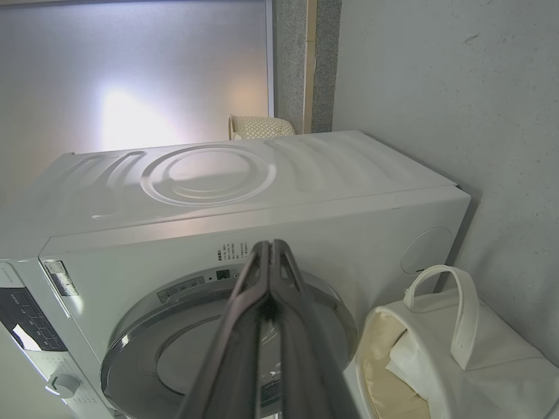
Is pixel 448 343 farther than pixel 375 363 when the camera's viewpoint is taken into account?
No

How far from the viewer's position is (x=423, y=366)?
411 millimetres

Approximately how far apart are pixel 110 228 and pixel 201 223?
0.133 metres

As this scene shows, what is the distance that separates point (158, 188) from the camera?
0.515 metres

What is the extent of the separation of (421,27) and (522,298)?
0.600m

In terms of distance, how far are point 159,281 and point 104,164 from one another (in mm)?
319

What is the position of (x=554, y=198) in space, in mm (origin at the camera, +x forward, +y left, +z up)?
(419, -405, 16)

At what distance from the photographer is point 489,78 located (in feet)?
1.649

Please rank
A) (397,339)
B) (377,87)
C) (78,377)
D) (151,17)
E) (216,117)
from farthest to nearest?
1. (216,117)
2. (151,17)
3. (377,87)
4. (397,339)
5. (78,377)

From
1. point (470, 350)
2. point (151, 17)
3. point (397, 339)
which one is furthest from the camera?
point (151, 17)

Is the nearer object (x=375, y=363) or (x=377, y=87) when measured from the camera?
(x=375, y=363)

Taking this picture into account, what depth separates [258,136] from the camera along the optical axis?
3.143ft

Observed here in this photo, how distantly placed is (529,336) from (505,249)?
14.6cm

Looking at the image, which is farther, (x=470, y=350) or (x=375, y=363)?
(x=375, y=363)

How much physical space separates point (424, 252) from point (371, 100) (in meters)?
0.526

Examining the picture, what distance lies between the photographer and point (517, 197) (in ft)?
1.558

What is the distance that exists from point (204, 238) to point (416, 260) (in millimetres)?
410

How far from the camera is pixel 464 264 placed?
0.594 m

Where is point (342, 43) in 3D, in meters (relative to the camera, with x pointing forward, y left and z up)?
(1.029, -0.224, 0.596)

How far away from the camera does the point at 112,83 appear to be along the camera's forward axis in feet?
3.479

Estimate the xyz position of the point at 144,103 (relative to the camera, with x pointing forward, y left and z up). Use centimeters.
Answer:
(113.2, 54.5, 42.6)

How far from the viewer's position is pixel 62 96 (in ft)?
3.345

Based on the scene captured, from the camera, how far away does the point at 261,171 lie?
59.6 centimetres
